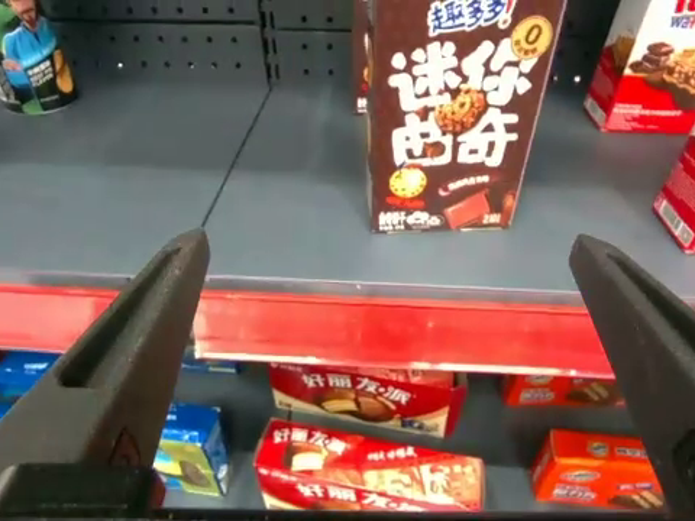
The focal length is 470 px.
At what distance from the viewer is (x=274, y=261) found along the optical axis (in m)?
0.28

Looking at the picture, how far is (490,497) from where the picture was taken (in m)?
0.55

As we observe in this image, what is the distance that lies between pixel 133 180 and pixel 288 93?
174mm

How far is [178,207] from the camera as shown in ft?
1.04

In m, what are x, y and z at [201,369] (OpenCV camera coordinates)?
(-0.209, 0.158, 0.683)

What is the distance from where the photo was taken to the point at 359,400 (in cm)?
59.5

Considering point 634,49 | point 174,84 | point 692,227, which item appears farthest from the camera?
point 174,84

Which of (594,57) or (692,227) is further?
(594,57)

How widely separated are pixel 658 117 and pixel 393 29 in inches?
10.84

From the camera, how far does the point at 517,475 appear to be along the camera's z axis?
22.40 inches

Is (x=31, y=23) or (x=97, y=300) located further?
(x=31, y=23)

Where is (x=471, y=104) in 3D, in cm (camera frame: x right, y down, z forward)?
(6.5, -8.2, 24.6)

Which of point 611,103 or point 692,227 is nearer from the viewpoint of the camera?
point 692,227

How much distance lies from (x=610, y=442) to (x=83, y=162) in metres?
0.58

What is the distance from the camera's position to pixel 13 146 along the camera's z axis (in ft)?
1.25

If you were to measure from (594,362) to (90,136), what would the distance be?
1.322 feet

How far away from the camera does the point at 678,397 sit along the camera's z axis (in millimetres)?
81

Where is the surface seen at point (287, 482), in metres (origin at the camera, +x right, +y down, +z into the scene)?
(-0.063, 0.233, 0.493)

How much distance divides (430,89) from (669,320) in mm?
180

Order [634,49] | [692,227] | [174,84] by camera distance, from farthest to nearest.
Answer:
[174,84], [634,49], [692,227]

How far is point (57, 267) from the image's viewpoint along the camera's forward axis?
275 mm

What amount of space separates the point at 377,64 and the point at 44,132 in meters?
0.31

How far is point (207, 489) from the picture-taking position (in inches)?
21.66
